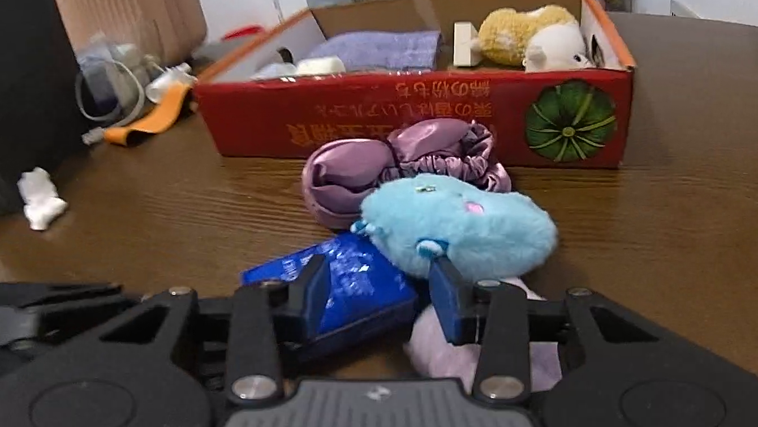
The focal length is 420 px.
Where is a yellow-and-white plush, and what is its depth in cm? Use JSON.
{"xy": [532, 34], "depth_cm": 36.3}
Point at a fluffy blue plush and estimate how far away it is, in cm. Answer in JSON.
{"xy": [464, 220], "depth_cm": 16.9}
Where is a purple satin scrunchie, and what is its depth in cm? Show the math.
Pixel: (401, 164)
Opposite edges: (302, 192), (492, 150)
Apparent span = sqrt((492 - 302)^2 + (192 - 150)^2) = 195 px
Physical span: about 11.5 cm
Distance from the camera = focal length * physical span / apparent span = 420 * 11.5 / 195 = 24.8 cm
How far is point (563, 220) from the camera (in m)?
0.226
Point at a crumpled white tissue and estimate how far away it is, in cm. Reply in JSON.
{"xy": [42, 198], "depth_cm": 34.9}
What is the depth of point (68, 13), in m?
0.561
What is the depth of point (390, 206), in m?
0.187
